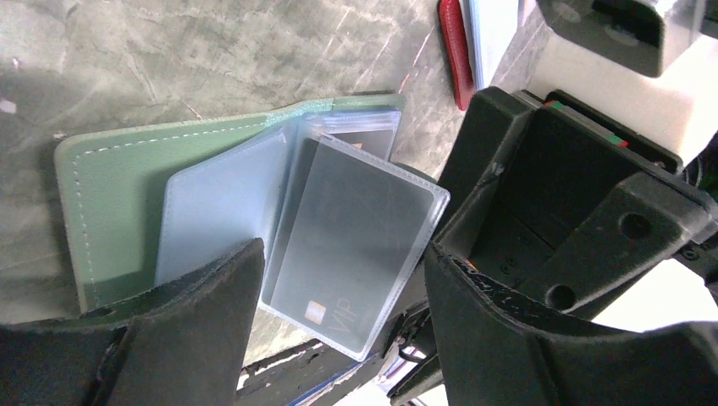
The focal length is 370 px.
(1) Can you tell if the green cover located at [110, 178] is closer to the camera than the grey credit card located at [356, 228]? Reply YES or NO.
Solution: YES
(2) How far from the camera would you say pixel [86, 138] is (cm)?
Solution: 9.1 cm
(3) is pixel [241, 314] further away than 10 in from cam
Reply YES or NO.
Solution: NO
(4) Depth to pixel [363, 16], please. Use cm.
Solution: 14.8 cm
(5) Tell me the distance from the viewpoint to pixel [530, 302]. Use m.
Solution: 0.085 m
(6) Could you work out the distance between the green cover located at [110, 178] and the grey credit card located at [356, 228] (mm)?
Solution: 85 mm
